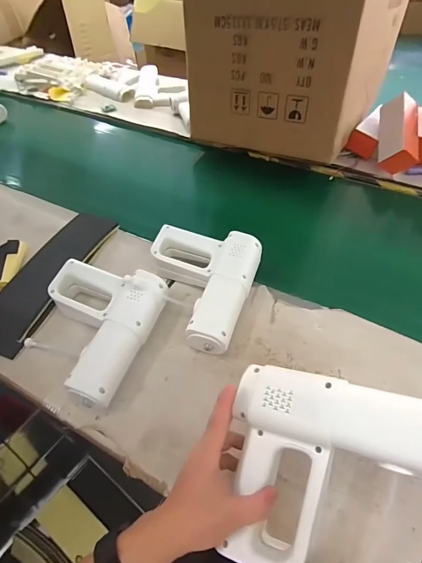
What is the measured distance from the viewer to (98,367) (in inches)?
18.85

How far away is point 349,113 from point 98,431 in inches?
31.53

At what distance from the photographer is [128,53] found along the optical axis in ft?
7.435

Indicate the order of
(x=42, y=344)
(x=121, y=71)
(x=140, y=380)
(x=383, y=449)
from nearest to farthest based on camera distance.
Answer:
(x=383, y=449)
(x=140, y=380)
(x=42, y=344)
(x=121, y=71)

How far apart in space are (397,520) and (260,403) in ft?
0.700

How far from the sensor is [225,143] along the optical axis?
87.3cm

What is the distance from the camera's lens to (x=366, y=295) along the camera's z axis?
103.7 cm

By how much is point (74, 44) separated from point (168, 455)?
2.394 metres

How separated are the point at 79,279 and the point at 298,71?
1.941 ft

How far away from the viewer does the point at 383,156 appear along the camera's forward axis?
2.652ft

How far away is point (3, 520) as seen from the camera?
0.908 metres

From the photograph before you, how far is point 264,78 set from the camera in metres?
0.748

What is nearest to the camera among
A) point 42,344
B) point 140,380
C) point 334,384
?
point 334,384

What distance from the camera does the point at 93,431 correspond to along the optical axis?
47.3cm

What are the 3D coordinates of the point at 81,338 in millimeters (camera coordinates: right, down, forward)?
(-208, 92, 563)

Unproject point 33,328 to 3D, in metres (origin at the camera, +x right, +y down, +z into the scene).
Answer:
(-0.295, 0.079, 0.578)

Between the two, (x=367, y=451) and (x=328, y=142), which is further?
(x=328, y=142)

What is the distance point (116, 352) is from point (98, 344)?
0.033 meters

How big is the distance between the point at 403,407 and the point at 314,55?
25.94 inches

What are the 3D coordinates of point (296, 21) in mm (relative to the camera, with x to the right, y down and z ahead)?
(159, -487, 660)

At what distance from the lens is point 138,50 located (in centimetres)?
234.1

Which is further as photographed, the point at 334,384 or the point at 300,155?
the point at 300,155

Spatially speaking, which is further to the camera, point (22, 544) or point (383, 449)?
point (22, 544)
